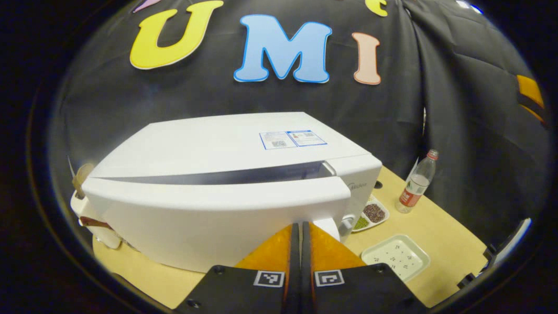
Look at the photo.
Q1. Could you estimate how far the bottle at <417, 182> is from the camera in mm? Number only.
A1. 335

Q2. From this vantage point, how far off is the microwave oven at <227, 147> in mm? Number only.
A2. 207

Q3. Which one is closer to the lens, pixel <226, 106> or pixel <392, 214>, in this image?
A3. pixel <392, 214>

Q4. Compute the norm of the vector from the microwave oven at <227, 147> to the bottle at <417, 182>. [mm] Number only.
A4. 465

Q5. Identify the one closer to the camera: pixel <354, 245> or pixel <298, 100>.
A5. pixel <354, 245>

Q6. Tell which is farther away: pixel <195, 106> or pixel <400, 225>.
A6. pixel <195, 106>

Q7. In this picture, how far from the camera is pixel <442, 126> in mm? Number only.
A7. 505

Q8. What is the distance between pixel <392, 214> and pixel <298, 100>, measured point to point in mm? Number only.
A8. 548

